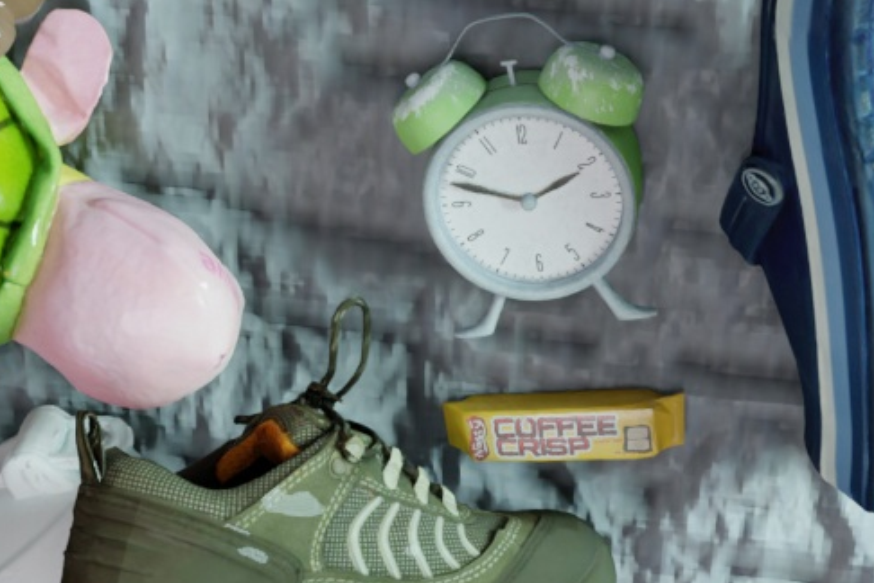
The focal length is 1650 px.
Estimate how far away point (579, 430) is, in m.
0.664
